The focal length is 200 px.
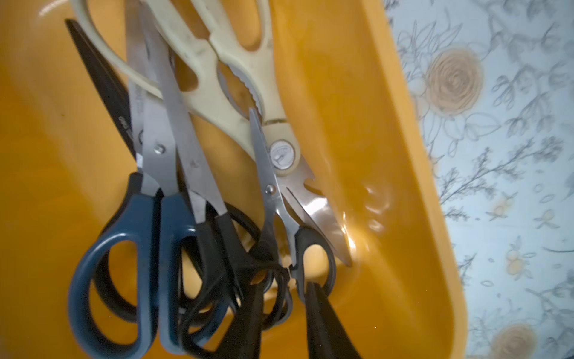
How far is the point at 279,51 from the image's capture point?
113mm

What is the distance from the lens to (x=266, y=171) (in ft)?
0.35

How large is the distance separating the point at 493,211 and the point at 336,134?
134 millimetres

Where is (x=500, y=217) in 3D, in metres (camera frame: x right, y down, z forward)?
(0.156, 0.026, 0.144)

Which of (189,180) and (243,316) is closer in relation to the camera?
(243,316)

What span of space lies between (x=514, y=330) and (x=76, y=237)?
30.6 centimetres

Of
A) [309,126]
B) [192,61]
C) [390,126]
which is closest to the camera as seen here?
[390,126]

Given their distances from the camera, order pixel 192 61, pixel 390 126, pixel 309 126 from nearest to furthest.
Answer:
pixel 390 126
pixel 192 61
pixel 309 126

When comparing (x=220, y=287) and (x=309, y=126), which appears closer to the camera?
(x=220, y=287)

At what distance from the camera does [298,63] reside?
11.3 cm

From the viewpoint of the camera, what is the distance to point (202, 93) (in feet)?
0.31

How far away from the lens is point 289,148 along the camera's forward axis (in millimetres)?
109

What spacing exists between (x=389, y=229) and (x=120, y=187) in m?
0.15

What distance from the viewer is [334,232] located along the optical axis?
0.421 ft

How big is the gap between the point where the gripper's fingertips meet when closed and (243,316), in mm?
28

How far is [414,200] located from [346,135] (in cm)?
4.2

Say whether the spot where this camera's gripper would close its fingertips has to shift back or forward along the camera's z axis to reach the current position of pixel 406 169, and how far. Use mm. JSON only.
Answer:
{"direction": "back", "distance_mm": 27}

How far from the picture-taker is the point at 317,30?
0.09m

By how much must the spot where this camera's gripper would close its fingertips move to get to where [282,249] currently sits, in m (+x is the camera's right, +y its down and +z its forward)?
(-0.002, -0.009, 0.032)

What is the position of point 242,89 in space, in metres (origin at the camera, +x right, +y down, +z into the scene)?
(-0.023, -0.046, 0.111)

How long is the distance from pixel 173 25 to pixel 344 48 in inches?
2.97

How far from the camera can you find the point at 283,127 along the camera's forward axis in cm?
10.8

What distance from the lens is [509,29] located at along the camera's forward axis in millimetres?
126

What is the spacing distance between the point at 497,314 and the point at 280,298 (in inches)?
7.02

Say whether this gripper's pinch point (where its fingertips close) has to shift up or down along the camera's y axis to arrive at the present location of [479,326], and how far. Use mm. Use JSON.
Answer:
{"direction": "down", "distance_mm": 57}

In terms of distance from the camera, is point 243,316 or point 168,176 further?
point 168,176

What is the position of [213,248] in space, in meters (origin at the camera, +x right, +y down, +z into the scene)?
(-0.033, 0.030, 0.094)
